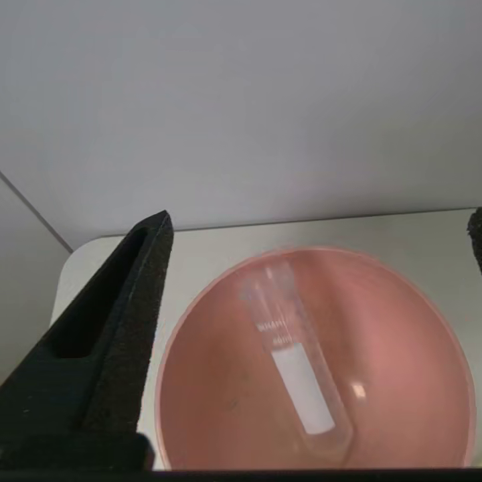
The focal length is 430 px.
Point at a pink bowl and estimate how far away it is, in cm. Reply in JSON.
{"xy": [402, 348], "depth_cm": 24.1}
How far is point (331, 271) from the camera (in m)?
0.253
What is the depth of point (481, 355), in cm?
28.6
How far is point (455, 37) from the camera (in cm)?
20.3
